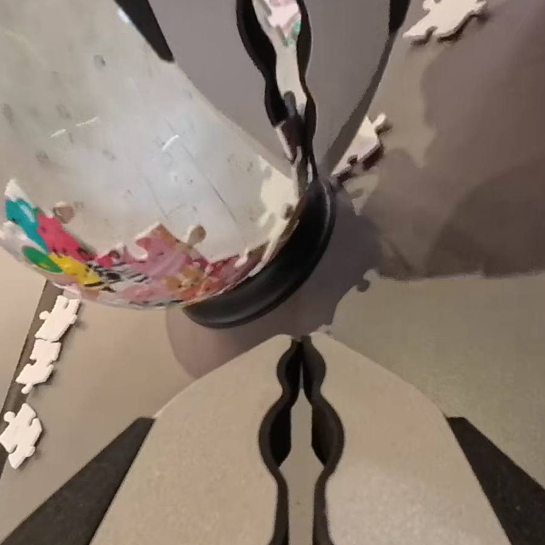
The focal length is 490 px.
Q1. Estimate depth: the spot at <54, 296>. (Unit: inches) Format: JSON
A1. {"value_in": 12.9}

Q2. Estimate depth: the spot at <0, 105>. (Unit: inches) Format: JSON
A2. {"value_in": 8.3}

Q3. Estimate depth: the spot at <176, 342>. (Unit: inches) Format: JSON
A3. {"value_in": 9.3}

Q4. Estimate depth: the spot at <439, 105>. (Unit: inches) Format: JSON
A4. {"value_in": 8.8}

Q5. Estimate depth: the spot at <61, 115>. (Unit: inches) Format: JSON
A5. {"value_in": 9.0}

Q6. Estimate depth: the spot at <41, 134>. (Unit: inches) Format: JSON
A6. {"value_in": 8.7}

